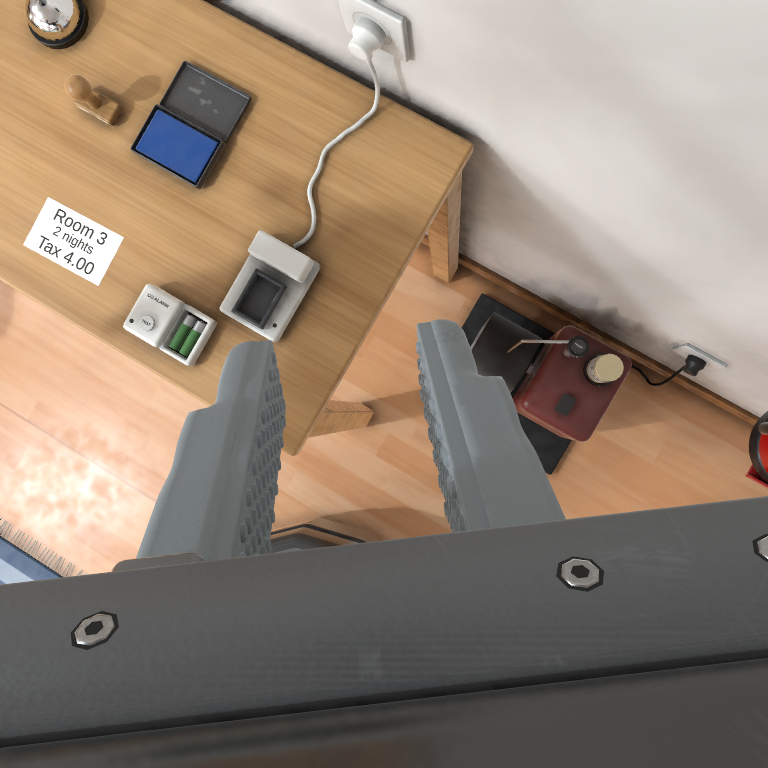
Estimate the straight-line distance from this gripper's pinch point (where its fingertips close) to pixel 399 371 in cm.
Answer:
151.1

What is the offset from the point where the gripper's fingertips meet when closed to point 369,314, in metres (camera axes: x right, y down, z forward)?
(-0.011, -0.088, 0.734)

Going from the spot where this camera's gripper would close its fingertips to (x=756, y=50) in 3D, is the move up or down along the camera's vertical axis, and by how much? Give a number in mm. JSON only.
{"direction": "up", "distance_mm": 236}

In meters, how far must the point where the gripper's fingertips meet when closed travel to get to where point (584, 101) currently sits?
0.622

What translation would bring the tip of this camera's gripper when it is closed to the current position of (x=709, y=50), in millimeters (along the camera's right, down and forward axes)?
(255, -249, 351)

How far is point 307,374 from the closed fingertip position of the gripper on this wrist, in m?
0.745

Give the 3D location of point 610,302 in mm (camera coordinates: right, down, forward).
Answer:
(438, -157, 1311)

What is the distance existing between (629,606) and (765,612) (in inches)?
0.48

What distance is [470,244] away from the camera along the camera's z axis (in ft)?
4.859

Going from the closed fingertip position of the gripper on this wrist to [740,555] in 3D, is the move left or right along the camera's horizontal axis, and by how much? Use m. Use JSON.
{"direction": "right", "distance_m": 0.045}

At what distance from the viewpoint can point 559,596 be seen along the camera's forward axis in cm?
6.8

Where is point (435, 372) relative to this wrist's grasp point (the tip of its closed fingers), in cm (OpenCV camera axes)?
(1.9, 0.2, -2.7)

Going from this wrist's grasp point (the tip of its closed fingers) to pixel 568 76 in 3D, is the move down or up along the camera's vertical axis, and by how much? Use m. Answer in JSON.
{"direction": "up", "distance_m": 0.292}

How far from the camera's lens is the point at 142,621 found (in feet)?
0.231

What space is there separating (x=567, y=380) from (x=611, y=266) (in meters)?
0.319

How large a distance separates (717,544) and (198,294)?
0.908 metres

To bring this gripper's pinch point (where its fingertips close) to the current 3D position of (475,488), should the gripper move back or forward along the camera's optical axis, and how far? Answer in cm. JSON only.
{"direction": "back", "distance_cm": 5.9}

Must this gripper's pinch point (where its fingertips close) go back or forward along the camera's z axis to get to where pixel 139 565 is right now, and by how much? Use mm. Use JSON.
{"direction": "back", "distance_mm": 73}

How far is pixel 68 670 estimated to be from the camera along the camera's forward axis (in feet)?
0.216

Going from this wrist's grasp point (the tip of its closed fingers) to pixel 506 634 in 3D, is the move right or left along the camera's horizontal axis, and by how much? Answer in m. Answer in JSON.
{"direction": "right", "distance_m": 0.020}
